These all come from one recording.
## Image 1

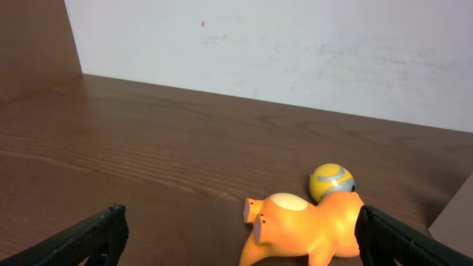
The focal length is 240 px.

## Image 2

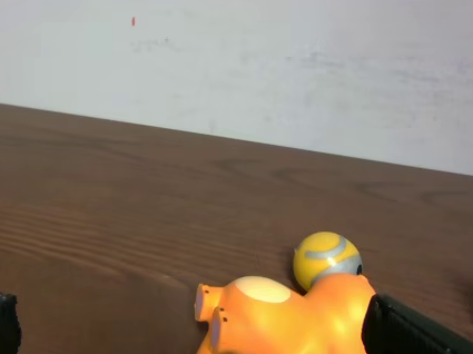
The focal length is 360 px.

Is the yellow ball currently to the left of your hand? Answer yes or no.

No.

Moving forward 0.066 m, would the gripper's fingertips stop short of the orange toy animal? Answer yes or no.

Yes.

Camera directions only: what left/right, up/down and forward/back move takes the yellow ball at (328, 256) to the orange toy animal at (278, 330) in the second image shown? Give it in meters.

Left by 0.062 m, down by 0.030 m and back by 0.079 m.

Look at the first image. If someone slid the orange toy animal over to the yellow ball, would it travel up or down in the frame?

Up.

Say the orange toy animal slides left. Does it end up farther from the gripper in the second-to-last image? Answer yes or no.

No.

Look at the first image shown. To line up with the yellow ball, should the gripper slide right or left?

Right.

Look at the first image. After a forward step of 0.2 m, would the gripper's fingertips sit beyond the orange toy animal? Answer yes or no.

Yes.

